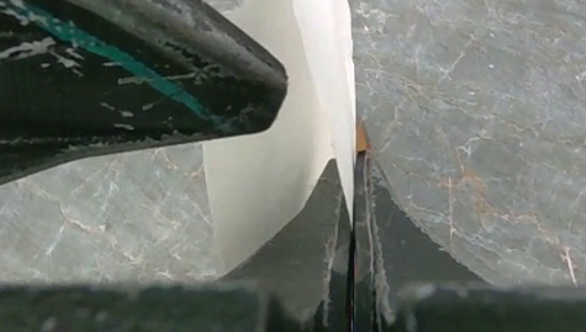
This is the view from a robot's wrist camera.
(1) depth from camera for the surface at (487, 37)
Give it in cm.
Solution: 45.6
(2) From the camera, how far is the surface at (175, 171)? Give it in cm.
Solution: 44.5
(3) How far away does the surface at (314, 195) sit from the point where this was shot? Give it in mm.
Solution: 116
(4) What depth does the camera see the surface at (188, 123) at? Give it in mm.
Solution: 88
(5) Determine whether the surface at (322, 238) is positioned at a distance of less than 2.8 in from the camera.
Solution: no
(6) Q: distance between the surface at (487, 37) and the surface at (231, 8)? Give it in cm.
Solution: 19.6
